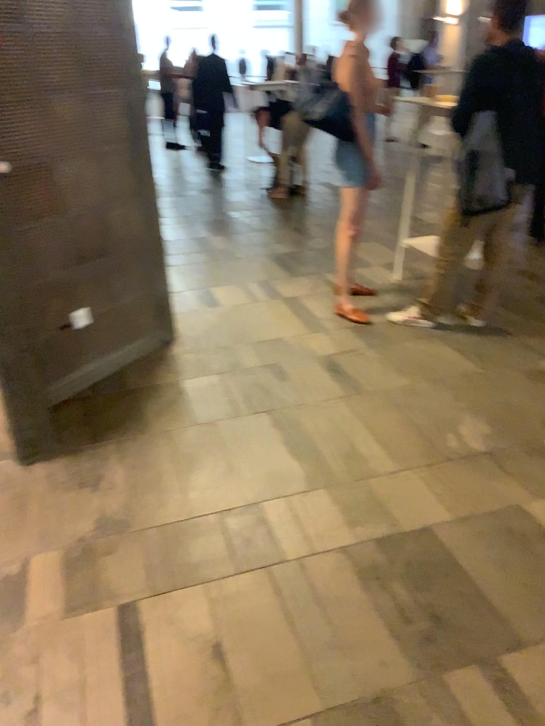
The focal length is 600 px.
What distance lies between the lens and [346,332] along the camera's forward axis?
11.7 feet

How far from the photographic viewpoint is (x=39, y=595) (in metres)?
1.84

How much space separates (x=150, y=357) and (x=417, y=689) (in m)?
2.26

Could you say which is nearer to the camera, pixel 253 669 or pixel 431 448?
pixel 253 669

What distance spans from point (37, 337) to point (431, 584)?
176cm

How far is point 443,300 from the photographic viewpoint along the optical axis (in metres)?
3.50

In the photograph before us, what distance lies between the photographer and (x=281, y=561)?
1.94 m

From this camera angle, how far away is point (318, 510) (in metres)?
2.16

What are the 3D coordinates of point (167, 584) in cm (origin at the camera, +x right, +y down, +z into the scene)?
(-32, 71, 186)

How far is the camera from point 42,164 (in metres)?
2.55

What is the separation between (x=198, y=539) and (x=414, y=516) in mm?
750

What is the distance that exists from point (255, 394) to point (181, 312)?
124 cm

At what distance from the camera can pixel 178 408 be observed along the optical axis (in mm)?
2836

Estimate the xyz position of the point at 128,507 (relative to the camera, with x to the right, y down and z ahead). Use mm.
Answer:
(-522, 555, 2199)

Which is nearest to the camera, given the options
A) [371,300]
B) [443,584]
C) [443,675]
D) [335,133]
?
[443,675]

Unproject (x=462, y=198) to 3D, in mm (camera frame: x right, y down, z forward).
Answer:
(978, -801, 3090)

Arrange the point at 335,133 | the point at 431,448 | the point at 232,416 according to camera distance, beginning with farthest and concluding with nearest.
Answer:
the point at 335,133, the point at 232,416, the point at 431,448

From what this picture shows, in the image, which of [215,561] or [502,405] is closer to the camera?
[215,561]

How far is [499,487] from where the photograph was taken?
7.30 feet

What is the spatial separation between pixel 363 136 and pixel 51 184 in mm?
1780

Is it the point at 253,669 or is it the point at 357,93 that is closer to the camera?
the point at 253,669

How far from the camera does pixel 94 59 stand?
2676 millimetres

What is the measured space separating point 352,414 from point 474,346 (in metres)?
1.02
